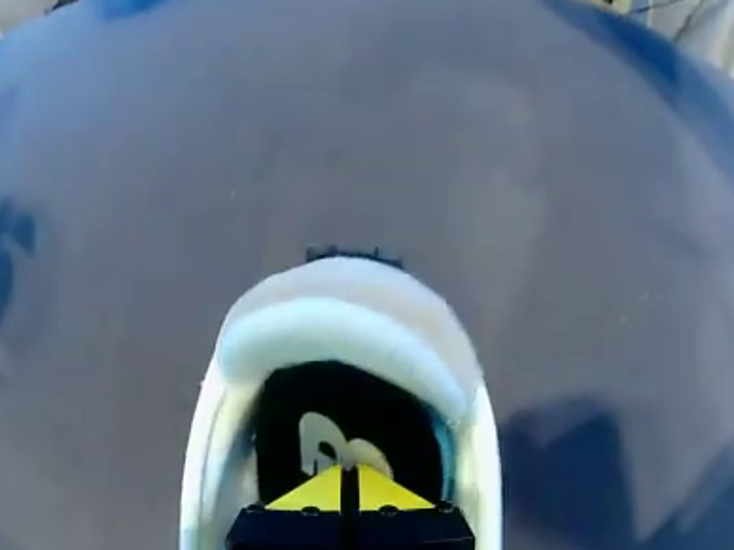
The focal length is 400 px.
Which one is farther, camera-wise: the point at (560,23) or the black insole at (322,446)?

That's the point at (560,23).

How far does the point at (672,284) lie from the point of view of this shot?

18.9 centimetres, roughly.

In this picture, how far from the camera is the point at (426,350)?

Depth: 8.1 centimetres.

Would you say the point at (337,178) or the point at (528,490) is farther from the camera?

The point at (337,178) is the more distant one.

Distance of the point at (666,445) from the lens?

It's 16.4 centimetres away.

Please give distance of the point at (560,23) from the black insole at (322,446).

Roughly 33.6 centimetres in a straight line.

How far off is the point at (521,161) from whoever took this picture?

That's 20.7 centimetres.

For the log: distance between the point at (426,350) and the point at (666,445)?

Looks like 19.4 centimetres.

